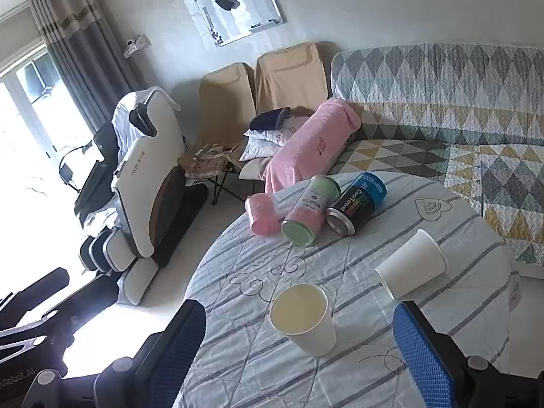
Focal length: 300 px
If a ripple spread out evenly in all directions from the camera, which object would it pass first, the white paper cup located at 302,314 or the pink cup located at 259,206? -> the white paper cup
If a radar at the camera scanned the scene, which of the white paper cup located at 302,314 or the green-and-pink canister would give the longer echo delay? -> the green-and-pink canister
